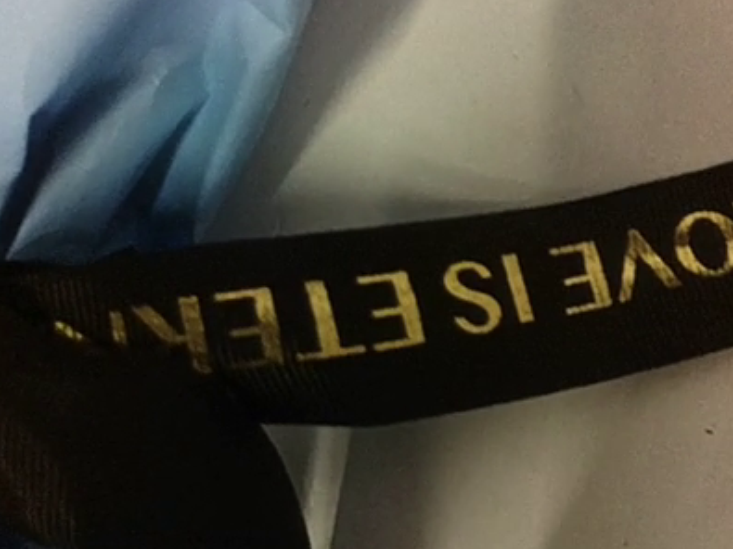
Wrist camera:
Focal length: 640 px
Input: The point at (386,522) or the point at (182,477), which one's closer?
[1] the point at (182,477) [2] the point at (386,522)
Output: [1] the point at (182,477)
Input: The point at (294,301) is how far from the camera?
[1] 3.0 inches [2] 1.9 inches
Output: [1] 3.0 inches
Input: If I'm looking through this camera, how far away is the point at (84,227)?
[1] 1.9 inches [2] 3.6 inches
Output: [2] 3.6 inches
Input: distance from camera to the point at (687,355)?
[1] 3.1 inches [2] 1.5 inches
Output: [1] 3.1 inches
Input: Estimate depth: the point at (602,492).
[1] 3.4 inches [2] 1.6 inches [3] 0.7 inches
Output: [1] 3.4 inches
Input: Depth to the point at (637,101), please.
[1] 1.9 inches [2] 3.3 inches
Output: [2] 3.3 inches
